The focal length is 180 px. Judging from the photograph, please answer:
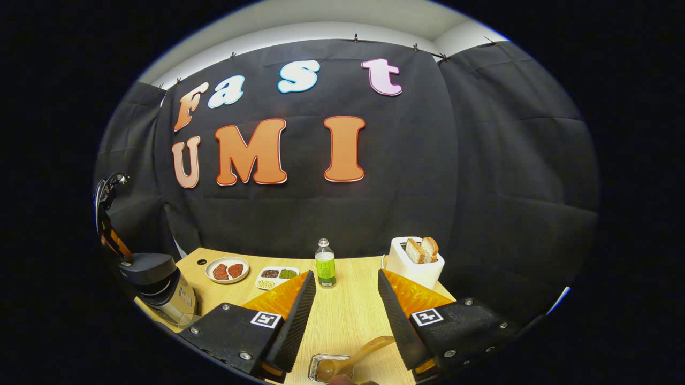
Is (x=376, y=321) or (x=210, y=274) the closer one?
(x=376, y=321)

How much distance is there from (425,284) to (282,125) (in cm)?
82.3

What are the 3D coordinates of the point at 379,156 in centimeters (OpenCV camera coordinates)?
(14.7, -19.1, 69.5)

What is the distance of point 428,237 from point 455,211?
1.353 ft

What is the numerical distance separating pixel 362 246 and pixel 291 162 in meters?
0.535

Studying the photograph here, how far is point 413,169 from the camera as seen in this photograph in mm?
712

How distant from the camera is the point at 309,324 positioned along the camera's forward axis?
1.095 ft

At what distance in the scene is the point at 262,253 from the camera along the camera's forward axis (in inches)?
29.98

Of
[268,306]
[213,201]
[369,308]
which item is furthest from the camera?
[213,201]

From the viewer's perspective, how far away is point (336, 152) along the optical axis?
680 millimetres

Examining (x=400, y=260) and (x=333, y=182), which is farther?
(x=333, y=182)

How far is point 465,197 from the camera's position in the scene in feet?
2.192

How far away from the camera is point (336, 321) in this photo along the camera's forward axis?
1.155 feet

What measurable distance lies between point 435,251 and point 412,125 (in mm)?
601

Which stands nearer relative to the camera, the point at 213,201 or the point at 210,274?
the point at 210,274

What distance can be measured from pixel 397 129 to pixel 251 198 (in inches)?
28.97

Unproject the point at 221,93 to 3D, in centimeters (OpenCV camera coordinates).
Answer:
(-62.3, -59.3, 54.2)

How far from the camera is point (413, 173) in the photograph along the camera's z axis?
0.715 m

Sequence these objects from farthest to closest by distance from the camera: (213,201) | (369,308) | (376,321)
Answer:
(213,201)
(369,308)
(376,321)

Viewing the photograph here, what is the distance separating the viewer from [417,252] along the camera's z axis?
0.424m

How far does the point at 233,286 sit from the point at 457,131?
1.274 m

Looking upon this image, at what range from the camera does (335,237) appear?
76.0cm

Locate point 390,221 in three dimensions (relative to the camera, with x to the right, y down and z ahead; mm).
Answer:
(214, 131, 757)
